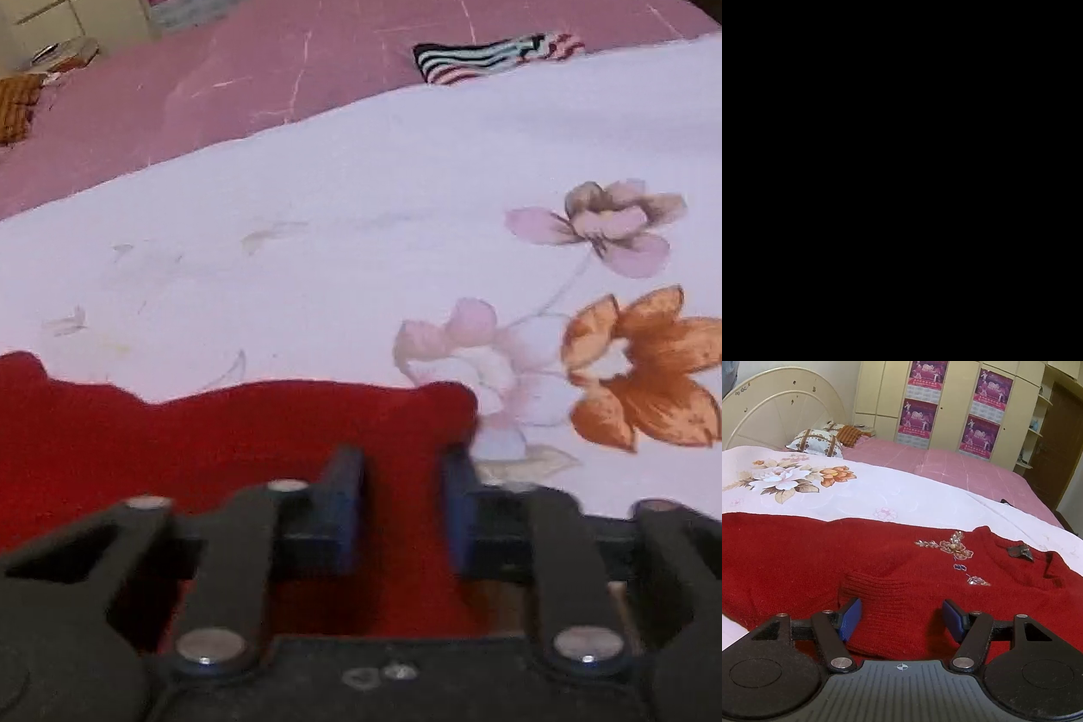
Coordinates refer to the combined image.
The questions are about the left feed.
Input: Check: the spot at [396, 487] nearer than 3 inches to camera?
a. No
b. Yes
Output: a
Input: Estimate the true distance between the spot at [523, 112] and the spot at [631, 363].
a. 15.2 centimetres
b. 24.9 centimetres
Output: a
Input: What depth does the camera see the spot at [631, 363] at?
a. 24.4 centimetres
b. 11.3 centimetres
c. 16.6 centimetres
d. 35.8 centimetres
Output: c
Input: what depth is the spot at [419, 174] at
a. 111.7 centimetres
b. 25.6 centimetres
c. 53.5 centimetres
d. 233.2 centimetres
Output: b
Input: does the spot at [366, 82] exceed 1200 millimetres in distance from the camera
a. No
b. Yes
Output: a
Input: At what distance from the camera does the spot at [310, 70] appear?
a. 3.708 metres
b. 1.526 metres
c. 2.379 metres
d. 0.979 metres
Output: d
